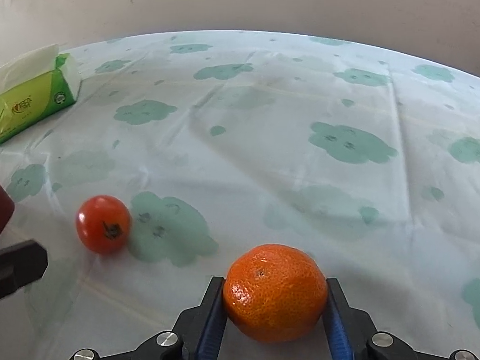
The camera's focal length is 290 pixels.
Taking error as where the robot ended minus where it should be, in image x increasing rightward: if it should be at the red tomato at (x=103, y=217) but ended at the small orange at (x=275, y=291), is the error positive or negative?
Positive

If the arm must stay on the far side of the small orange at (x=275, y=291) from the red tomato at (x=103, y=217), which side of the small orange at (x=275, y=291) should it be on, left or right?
Right

